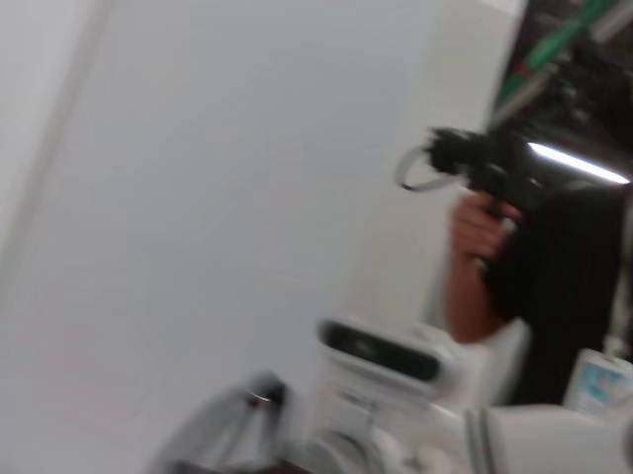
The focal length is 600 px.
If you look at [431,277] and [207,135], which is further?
[431,277]

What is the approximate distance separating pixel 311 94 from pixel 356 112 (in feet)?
0.192

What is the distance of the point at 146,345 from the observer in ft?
2.263

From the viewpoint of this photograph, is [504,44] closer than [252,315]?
No

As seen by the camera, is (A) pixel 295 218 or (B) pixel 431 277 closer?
(A) pixel 295 218

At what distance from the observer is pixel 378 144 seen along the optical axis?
2.360 feet

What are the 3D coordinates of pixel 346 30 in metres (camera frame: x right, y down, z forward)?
(0.044, -0.253, 0.731)

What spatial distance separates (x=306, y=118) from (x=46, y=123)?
0.987 feet

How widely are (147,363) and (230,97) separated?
1.068 ft

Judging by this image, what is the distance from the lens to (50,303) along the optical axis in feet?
2.260

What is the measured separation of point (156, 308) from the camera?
0.694m

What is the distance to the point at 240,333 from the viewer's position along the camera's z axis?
2.280 ft

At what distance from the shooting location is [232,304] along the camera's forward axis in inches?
27.46

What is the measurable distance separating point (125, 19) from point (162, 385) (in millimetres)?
433

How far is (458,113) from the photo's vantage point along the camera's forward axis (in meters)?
1.494

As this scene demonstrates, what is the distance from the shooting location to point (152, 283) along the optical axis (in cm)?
69.6

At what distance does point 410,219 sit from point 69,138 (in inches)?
36.94

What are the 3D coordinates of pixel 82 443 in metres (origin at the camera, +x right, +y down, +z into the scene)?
(-0.253, 0.228, 0.677)

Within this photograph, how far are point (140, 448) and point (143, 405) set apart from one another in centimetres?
4.8

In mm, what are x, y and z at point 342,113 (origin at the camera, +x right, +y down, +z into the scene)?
(39, -152, 721)

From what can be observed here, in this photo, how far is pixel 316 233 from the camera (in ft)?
2.320
